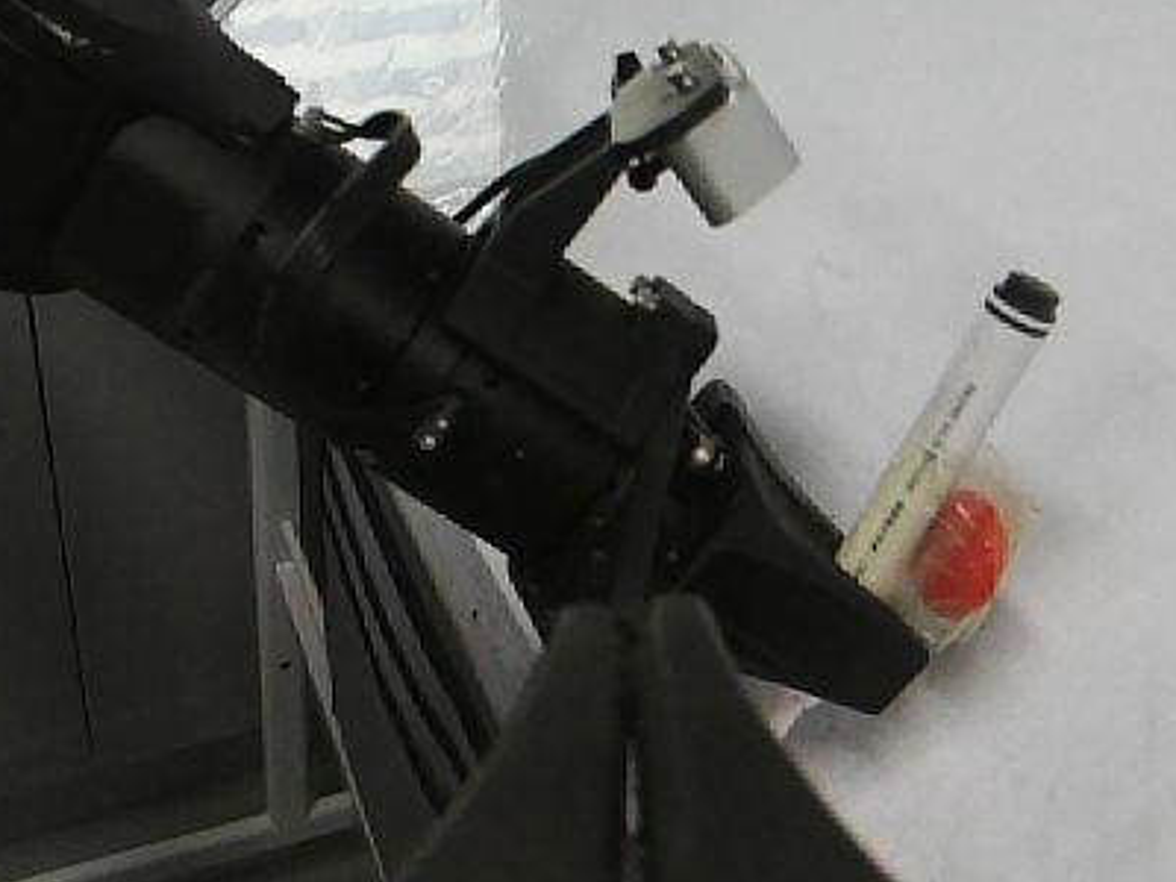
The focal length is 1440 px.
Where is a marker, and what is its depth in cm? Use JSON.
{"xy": [1015, 321], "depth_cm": 32.9}
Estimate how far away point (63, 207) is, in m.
0.286
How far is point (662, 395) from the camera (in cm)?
30.3
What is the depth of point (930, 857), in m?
0.339
